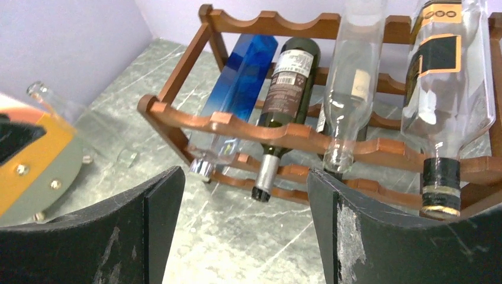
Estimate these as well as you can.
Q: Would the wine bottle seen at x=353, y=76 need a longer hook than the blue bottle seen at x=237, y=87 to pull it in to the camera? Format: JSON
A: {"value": "no"}
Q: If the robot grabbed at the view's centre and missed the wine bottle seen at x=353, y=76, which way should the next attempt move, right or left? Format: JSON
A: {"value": "right"}
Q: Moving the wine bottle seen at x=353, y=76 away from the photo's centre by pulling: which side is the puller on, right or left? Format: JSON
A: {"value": "right"}
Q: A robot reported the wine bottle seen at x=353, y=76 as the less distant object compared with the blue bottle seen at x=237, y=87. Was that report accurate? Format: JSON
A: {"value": "yes"}
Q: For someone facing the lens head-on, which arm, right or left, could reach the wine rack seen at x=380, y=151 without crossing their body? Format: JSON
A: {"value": "left"}
